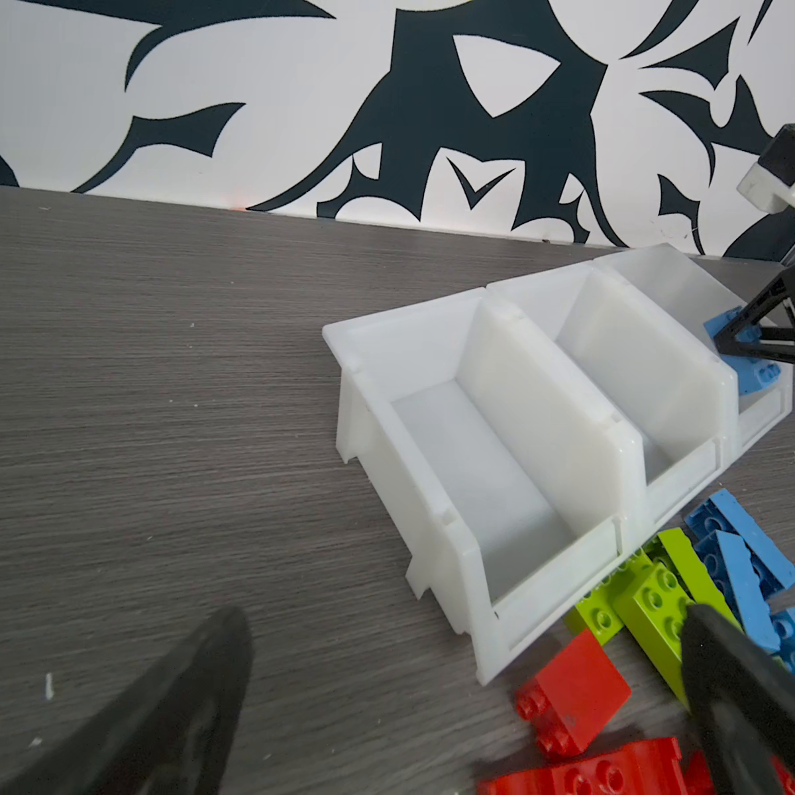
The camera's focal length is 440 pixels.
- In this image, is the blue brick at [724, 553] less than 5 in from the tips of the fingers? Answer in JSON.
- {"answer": false}
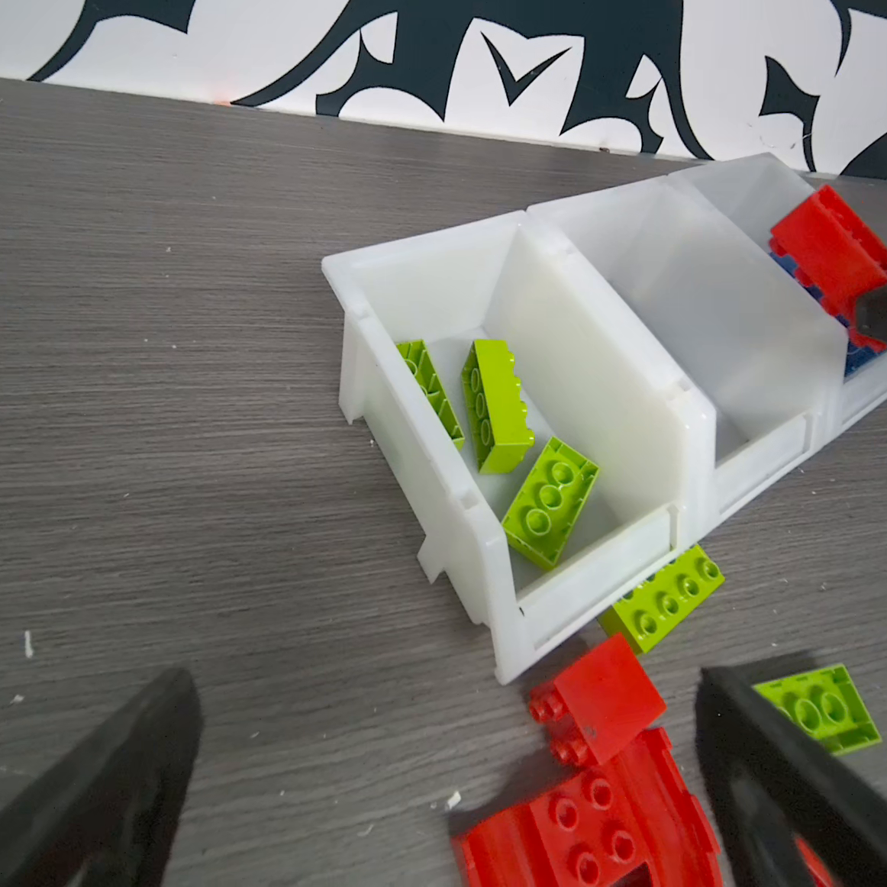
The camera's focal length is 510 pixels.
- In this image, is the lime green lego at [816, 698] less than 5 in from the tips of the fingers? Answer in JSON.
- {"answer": false}
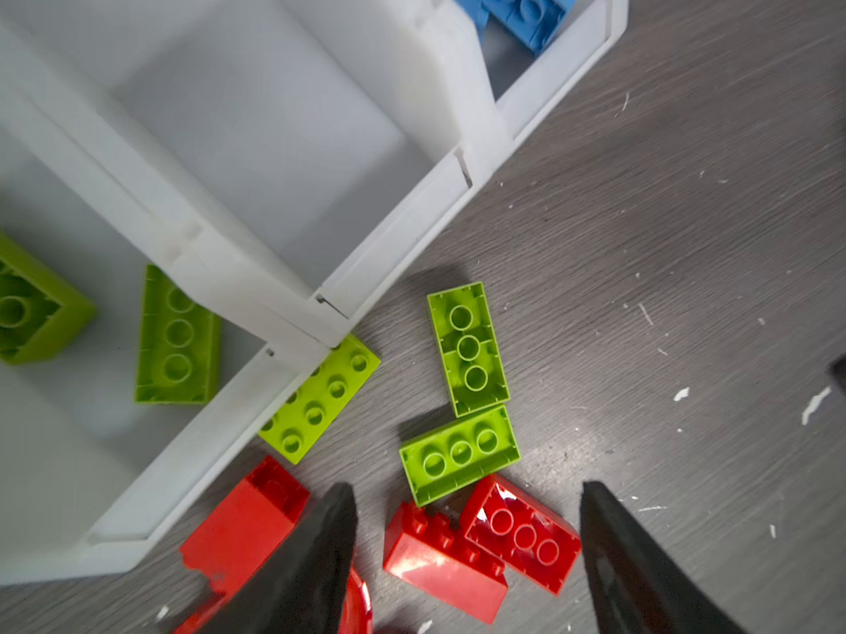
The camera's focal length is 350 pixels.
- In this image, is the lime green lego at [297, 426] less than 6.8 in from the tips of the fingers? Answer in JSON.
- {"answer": true}
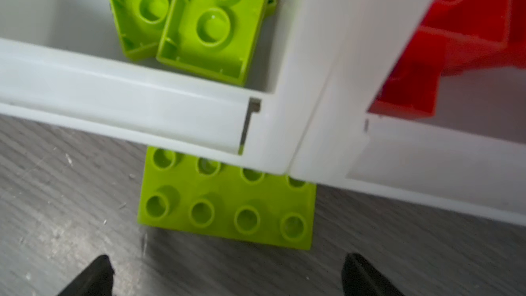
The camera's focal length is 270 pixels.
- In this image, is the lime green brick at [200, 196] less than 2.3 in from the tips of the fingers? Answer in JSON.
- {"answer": true}
